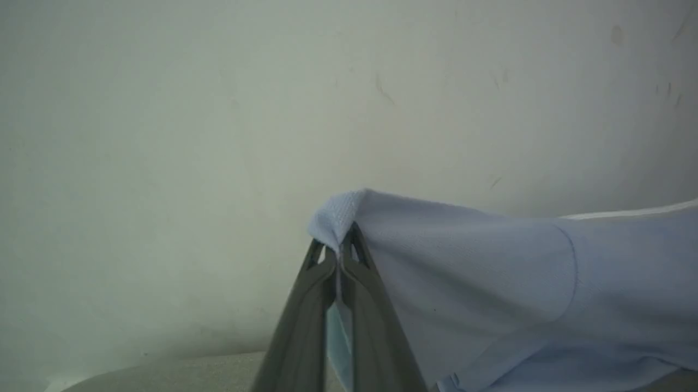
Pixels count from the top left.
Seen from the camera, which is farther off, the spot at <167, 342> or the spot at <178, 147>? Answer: the spot at <167, 342>
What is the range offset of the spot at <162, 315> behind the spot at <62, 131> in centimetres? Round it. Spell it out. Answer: fourteen centimetres
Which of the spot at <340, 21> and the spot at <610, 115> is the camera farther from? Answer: the spot at <610, 115>
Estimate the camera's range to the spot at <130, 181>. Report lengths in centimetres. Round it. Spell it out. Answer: twenty-seven centimetres
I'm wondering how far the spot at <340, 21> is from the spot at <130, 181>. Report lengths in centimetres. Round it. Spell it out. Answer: twenty-five centimetres
